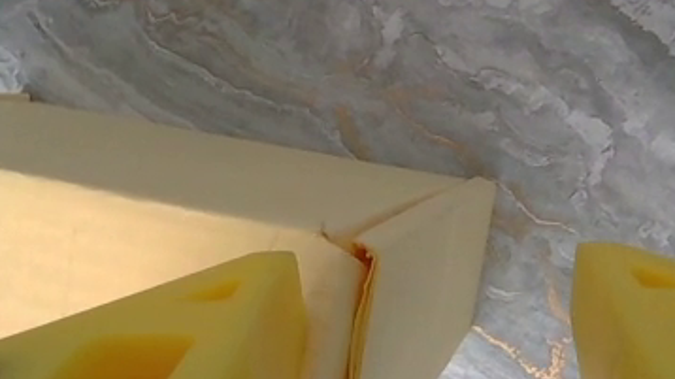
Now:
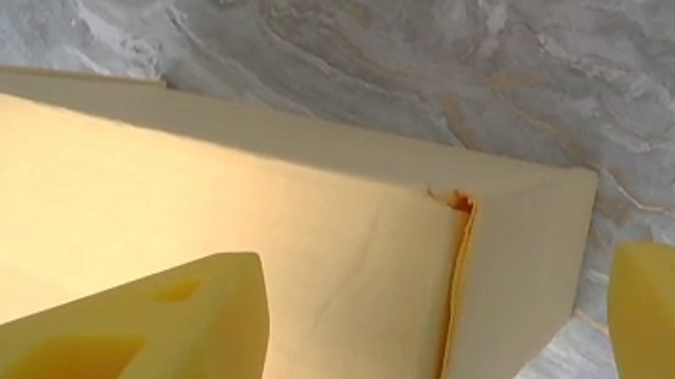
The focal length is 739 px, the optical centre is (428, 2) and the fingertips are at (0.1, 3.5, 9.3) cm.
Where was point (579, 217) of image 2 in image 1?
[478, 234]
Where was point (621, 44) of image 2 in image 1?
[520, 56]
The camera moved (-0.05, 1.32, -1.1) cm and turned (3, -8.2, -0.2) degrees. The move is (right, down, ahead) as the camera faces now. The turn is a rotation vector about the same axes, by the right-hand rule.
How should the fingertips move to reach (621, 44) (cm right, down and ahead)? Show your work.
In image 1: (520, 56)
Lens distortion: small
Corrected for the turn = (520, 56) rotated by (-3, 8.2, 0.2) degrees = (631, 98)
Disparity in y = 98 − 44 = 54 px
Pixels from centre = 98 − 2 = 96 px
Depth = (focal length × move down − pixels from centre × move ahead) ÷ disparity = (739 × 1.32 − 96 × (-1.1)) ÷ 54 = (975.48 − (-105.6)) ÷ 54 = 1081.08 ÷ 54 = 20.0 cm
Right of the camera = (x − centre x) × depth ÷ focal length = (621 − 428) × 20.0 ÷ 739 = 5.2 cm
Down from the camera = (y − centre y) × depth ÷ focal length = (44 − 2) × 20.0 ÷ 739 = 1.1 cm
From the fingertips = (right, down, depth) − fingertips = (5.2, 1.1, 20.0) − (0.1, 3.5, 9.3) = (5.1, -2.4, 10.7) cm
Between the fingers? no
